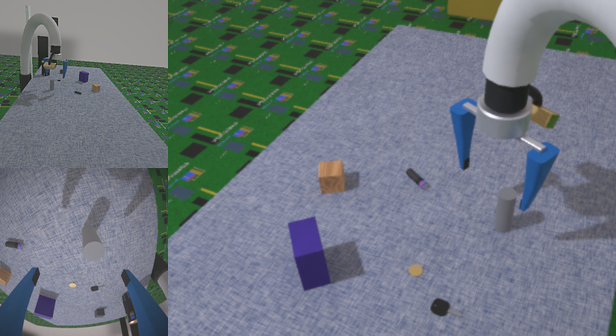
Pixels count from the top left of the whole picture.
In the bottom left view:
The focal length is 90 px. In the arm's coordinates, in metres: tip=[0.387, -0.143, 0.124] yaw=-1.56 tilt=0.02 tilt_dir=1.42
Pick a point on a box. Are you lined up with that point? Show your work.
Box: pixel (45, 307)
Where the gripper would land: (80, 240)
Offset right in the image ≈ -0.111 m
Offset up in the image ≈ -0.235 m
Image right, in the arm's axes = (cos(yaw), sin(yaw)) = (cos(-1.56), sin(-1.56)) = (0.011, -1.000)
Image up, in the arm's axes = (-sin(yaw), cos(yaw)) = (1.000, 0.011)
Move = offset right × image right + offset up × image up = -0.111 × (0.011, -1.000) + (-0.235) × (1.000, 0.011) = (-0.236, 0.108) m
Target = tip + move = (0.387, -0.143) + (-0.236, 0.108) = (0.151, -0.035) m
Length of the move = √((-0.236)² + 0.108²) = 0.260 m
Lined up (within 0.02 m)? 0.260 ≥ 0.02, so no
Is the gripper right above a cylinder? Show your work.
Cylinder: pixel (91, 243)
Where the gripper would land: (80, 240)
Offset right in the image ≈ 0.009 m
Offset up in the image ≈ 0.031 m, after correcting for the viewing angle (in raw pixels, the point is below the landing spot)
Image right, in the arm's axes = (cos(yaw), sin(yaw)) = (cos(-1.56), sin(-1.56)) = (0.011, -1.000)
Image up, in the arm's axes = (-sin(yaw), cos(yaw)) = (1.000, 0.011)
Move = offset right × image right + offset up × image up = 0.009 × (0.011, -1.000) + 0.031 × (1.000, 0.011) = (0.031, -0.009) m
Target = tip + move = (0.387, -0.143) + (0.031, -0.009) = (0.418, -0.152) m
Length of the move = √(0.031² + (-0.009)²) = 0.032 m
Lined up (within 0.02 m)? 0.032 ≥ 0.02, so no
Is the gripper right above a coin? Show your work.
Coin: pixel (72, 285)
Where the gripper would land: (80, 240)
Offset right in the image ≈ -0.015 m
Offset up in the image ≈ -0.140 m
Image right, in the arm's axes = (cos(yaw), sin(yaw)) = (cos(-1.56), sin(-1.56)) = (0.011, -1.000)
Image up, in the arm's axes = (-sin(yaw), cos(yaw)) = (1.000, 0.011)
Move = offset right × image right + offset up × image up = -0.015 × (0.011, -1.000) + (-0.140) × (1.000, 0.011) = (-0.140, 0.013) m
Target = tip + move = (0.387, -0.143) + (-0.140, 0.013) = (0.247, -0.130) m
Length of the move = √((-0.140)² + 0.013²) = 0.141 m
Lined up (within 0.02 m)? 0.141 ≥ 0.02, so no
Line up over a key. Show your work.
Key: pixel (96, 288)
Where the gripper would land: (80, 240)
Offset right in the image ≈ 0.057 m
Offset up in the image ≈ -0.152 m
Image right, in the arm's axes = (cos(yaw), sin(yaw)) = (cos(-1.56), sin(-1.56)) = (0.011, -1.000)
Image up, in the arm's axes = (-sin(yaw), cos(yaw)) = (1.000, 0.011)
Move = offset right × image right + offset up × image up = 0.057 × (0.011, -1.000) + (-0.152) × (1.000, 0.011) = (-0.151, -0.059) m
Target = tip + move = (0.387, -0.143) + (-0.151, -0.059) = (0.236, -0.202) m
Length of the move = √((-0.151)² + (-0.059)²) = 0.162 m
Lined up before moving (within 0.02 m)? 0.162 ≥ 0.02, so no
